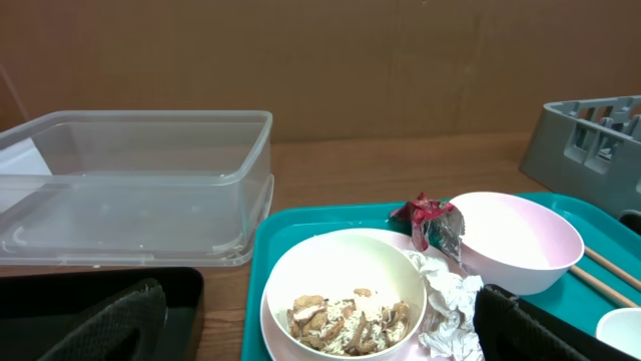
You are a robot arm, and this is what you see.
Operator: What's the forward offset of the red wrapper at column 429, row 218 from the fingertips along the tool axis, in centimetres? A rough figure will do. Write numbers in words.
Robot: seventeen centimetres
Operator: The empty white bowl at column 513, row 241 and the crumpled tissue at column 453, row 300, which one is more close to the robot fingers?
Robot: the crumpled tissue
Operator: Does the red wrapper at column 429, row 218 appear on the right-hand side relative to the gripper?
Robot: yes
